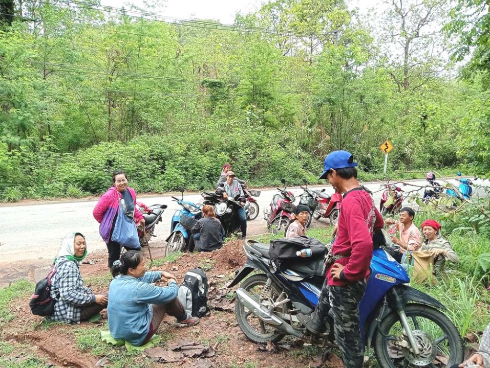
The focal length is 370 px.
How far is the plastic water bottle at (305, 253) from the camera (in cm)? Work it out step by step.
Opposite edges: (296, 254), (311, 252)
Actual span ≈ 14.2 cm
Apparent span = sqrt((311 - 296)^2 + (254 - 252)^2) = 15 px
Distance from the camera = focal length * actual span / apparent span = 370 * 14.2 / 15 = 350.3 cm
